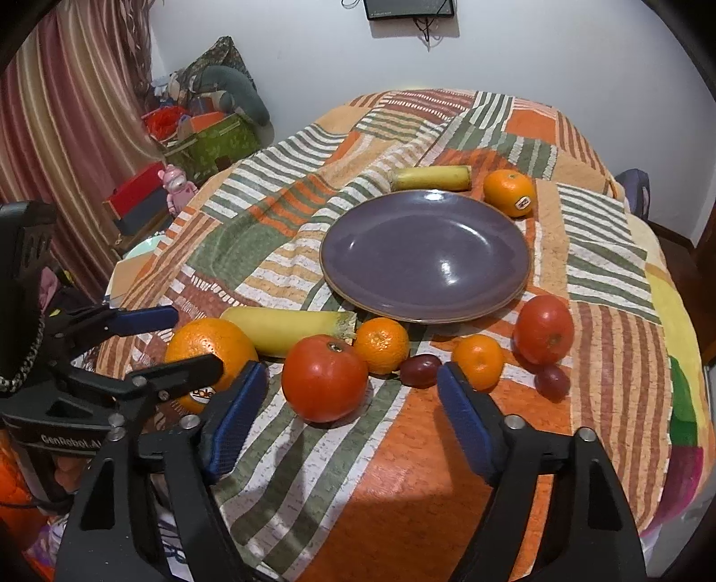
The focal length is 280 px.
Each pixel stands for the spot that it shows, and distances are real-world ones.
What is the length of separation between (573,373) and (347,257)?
21.6cm

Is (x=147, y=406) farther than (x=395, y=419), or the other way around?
(x=395, y=419)

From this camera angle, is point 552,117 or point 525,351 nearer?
point 525,351

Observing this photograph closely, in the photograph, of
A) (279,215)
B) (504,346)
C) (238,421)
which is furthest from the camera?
(279,215)

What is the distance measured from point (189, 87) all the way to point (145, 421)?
1833 mm

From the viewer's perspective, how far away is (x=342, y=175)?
1.277 ft

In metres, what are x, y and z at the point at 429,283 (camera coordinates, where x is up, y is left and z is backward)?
(0.011, -0.065, -0.220)

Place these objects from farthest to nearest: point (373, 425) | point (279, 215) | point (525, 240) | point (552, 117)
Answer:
point (552, 117), point (279, 215), point (525, 240), point (373, 425)

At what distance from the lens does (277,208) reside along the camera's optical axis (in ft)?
1.123

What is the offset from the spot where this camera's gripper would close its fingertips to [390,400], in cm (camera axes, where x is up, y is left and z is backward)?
(-2.5, -2.3, -2.6)

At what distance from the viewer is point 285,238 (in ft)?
1.023

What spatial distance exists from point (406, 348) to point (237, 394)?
0.364 feet

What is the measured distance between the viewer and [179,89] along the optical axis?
1.066m

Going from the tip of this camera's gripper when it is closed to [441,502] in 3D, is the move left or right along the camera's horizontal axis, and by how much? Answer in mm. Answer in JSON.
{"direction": "right", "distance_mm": 43}

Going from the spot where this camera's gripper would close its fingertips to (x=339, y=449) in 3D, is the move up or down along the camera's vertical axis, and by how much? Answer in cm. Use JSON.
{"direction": "down", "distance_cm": 4.4}

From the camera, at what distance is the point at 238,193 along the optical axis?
388 mm

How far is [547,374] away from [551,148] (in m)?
0.451

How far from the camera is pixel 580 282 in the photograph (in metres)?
0.198

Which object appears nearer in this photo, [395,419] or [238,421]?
[238,421]

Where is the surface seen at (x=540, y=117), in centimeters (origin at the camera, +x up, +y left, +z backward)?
(41.7, -44.2, -42.5)

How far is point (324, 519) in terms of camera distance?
4.15 inches

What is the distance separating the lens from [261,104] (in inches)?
49.31

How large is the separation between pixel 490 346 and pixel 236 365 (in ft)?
0.492

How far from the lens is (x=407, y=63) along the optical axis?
0.939 meters

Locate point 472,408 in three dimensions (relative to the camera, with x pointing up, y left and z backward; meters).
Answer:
(-0.037, -0.040, -0.079)

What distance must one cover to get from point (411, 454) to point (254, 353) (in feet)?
0.371

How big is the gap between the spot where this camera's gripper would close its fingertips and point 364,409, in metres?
0.037
